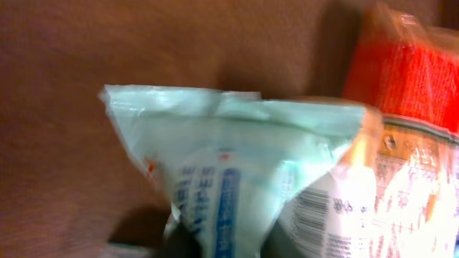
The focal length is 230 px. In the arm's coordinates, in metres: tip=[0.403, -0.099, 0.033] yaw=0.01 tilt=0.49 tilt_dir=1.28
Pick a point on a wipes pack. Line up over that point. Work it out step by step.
Wipes pack: pixel (229, 158)
Going straight down, the gripper lands at: (227, 211)
Gap right in the picture ≈ -0.002 m
Gap up in the picture ≈ 0.024 m
Picture right, in the arm's axes = (cos(yaw), sin(yaw)) = (cos(0.01), sin(0.01)) = (1.000, 0.010)
Picture up, in the arm's axes = (-sin(yaw), cos(yaw)) = (-0.010, 1.000)
Move = gap right × picture right + gap up × picture up = -0.002 × (1.000, 0.010) + 0.024 × (-0.010, 1.000) = (-0.002, 0.024) m
New position = tip + move = (0.403, -0.099) + (-0.002, 0.024) = (0.401, -0.075) m
Length of the move = √((-0.002)² + 0.024²) = 0.024 m
Lined up already (within 0.02 m)? 0.024 ≥ 0.02, so no
